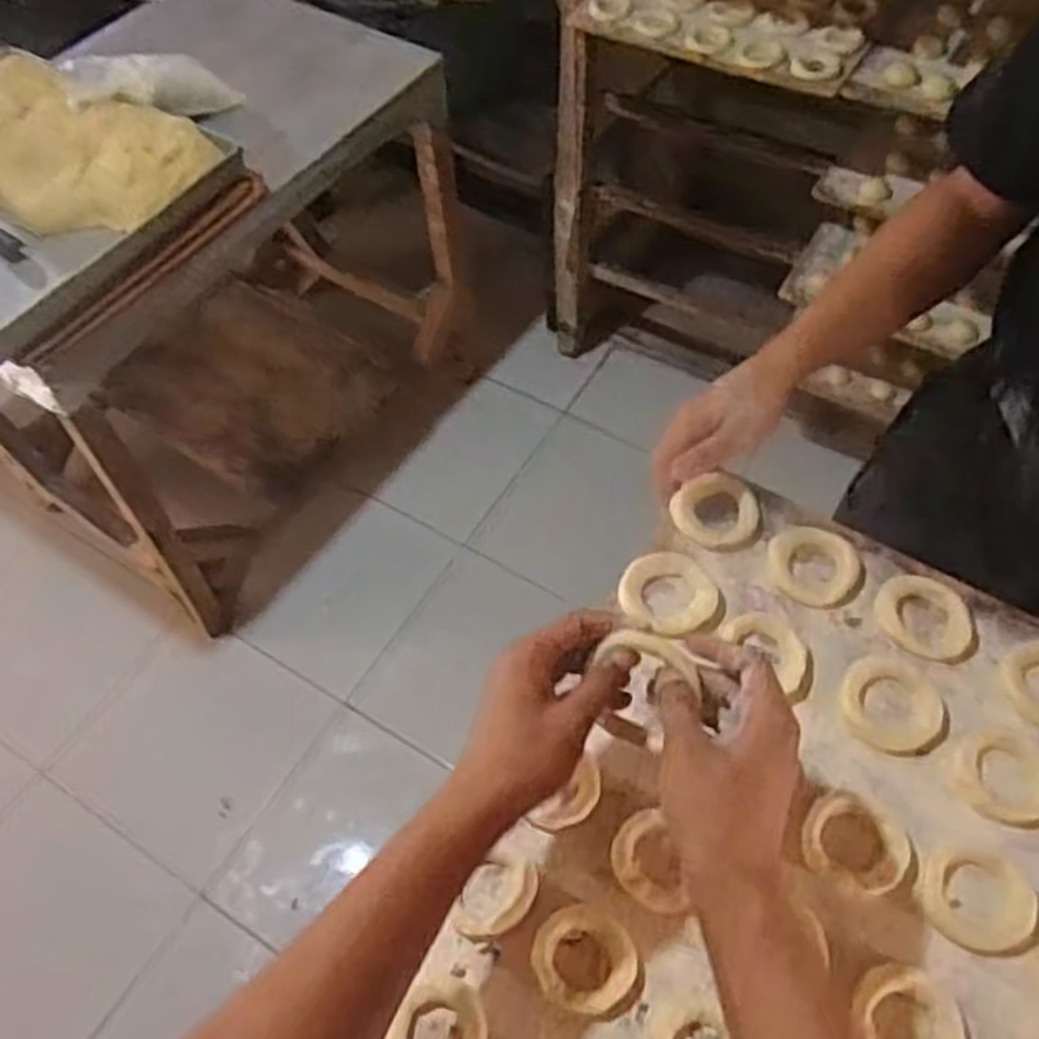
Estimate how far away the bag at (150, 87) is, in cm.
144.3
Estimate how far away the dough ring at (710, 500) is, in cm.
74.6
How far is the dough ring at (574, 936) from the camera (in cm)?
58.6
